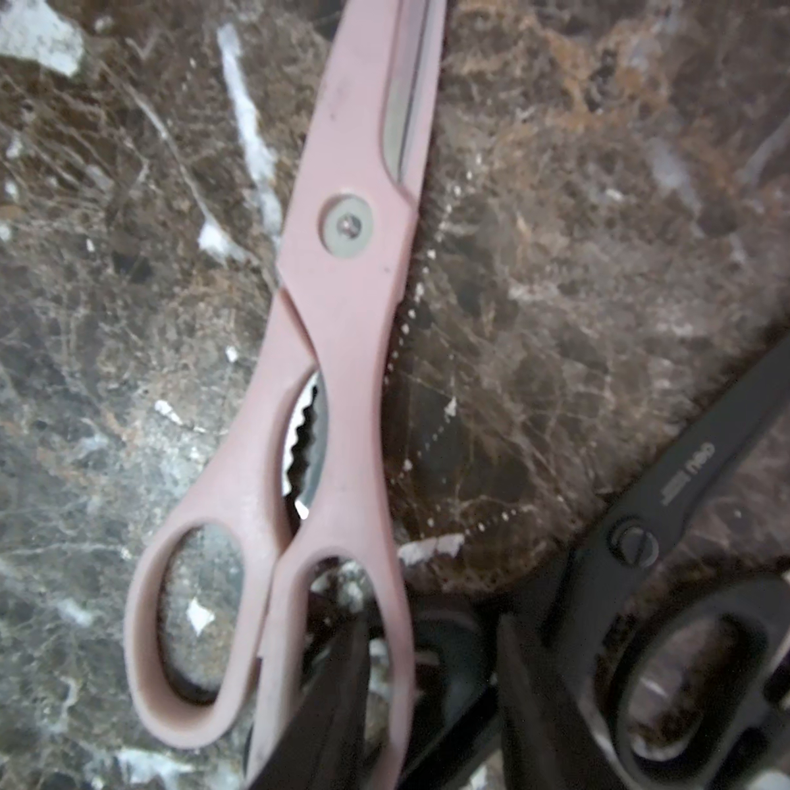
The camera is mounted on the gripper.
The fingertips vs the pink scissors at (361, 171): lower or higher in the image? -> lower
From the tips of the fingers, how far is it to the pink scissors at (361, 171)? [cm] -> 9.3 centimetres
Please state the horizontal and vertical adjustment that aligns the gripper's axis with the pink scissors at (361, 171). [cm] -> left 1.3 centimetres, then up 8.6 centimetres
